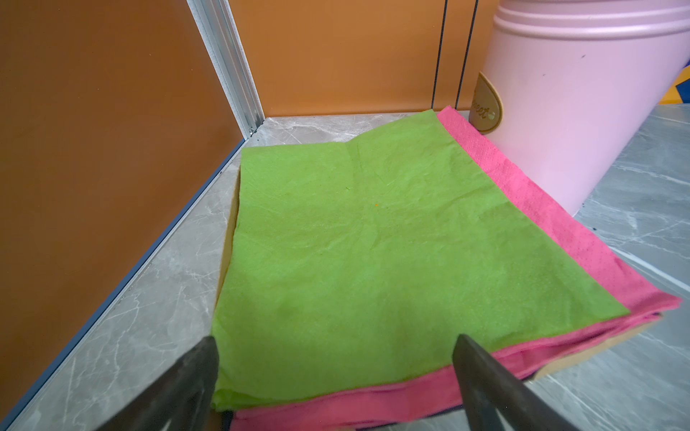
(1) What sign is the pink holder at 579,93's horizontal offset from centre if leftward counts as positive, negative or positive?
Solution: negative
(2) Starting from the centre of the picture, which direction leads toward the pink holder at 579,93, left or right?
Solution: right
